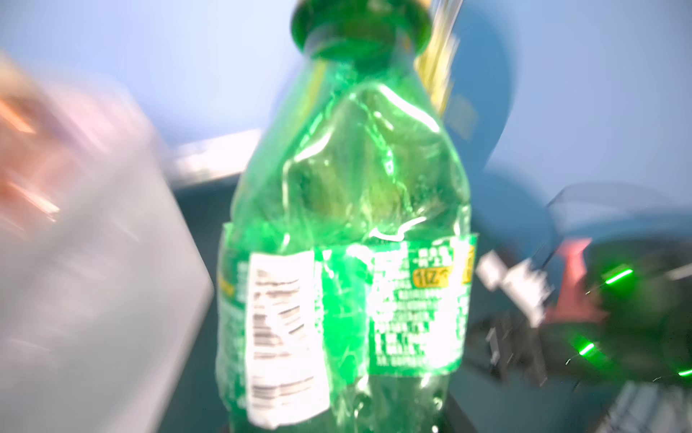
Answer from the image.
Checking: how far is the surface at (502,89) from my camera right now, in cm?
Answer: 47.6 centimeters.
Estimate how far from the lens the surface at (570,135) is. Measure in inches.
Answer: 17.3 inches.
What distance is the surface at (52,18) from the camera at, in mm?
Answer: 270 millimeters.
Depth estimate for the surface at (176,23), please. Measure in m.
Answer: 0.322 meters.
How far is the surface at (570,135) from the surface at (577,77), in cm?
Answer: 8.9 centimeters.
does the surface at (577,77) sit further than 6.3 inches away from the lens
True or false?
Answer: True.
